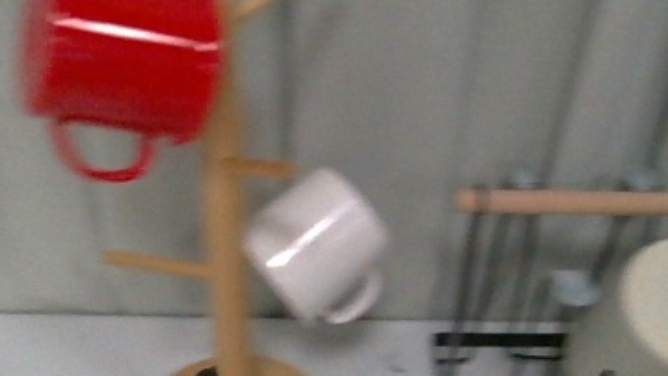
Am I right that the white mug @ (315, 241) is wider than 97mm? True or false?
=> False
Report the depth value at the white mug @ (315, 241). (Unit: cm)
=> 40.0
